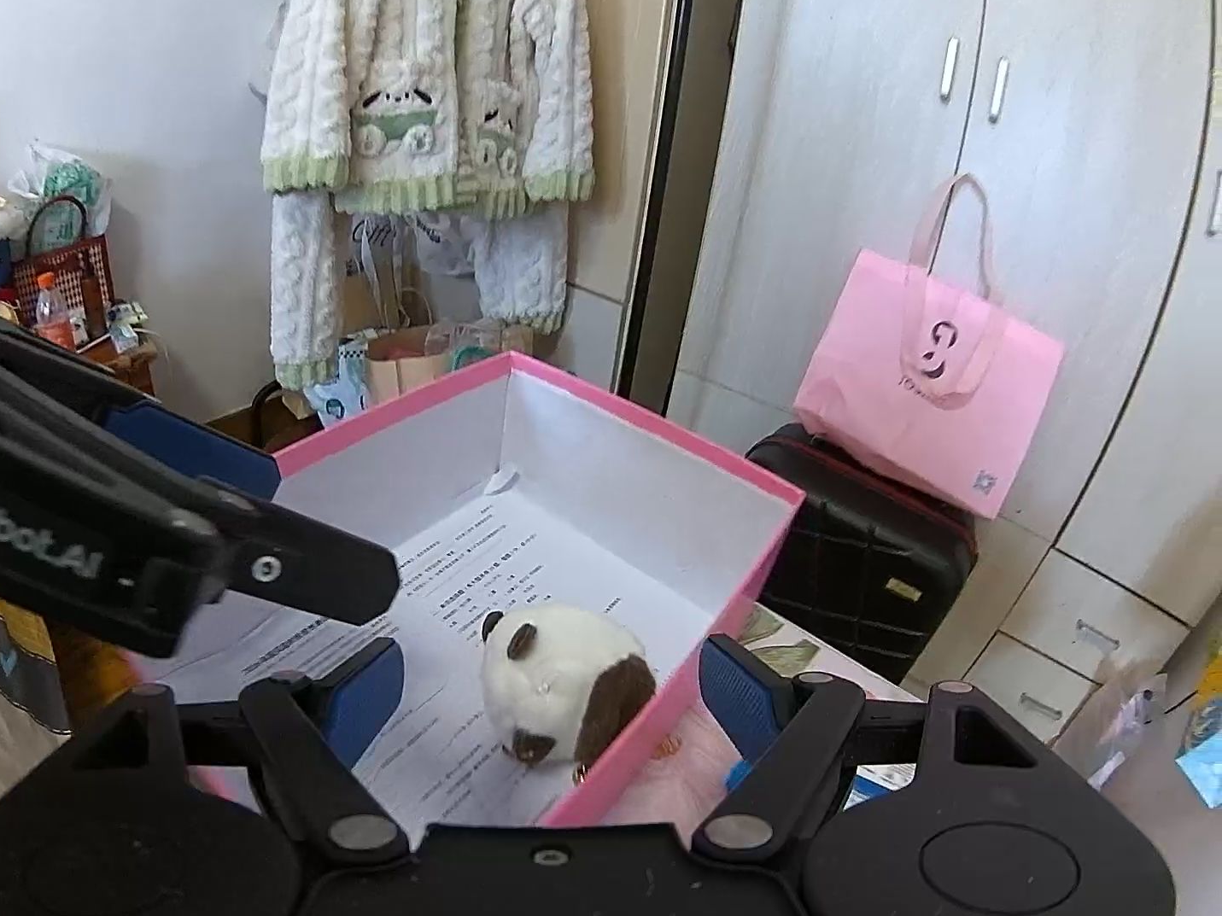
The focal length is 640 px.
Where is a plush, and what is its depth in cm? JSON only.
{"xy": [565, 682], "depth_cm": 24.8}
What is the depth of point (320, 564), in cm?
11.1
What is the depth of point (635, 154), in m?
1.013
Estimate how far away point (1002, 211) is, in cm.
62.7
